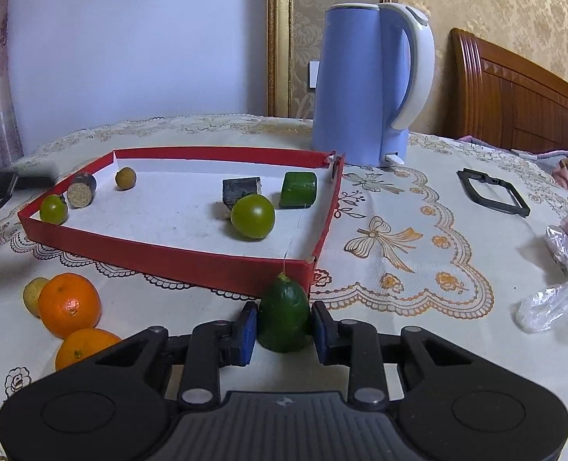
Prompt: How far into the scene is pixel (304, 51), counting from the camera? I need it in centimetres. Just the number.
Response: 78.8

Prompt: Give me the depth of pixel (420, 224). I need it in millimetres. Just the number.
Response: 260

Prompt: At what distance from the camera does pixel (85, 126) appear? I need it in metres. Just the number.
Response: 0.960

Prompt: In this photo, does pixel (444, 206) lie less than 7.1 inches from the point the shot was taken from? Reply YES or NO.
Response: NO

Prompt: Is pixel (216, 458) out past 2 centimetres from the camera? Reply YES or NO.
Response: YES

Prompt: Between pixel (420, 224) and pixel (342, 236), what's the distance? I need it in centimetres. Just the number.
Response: 8.5

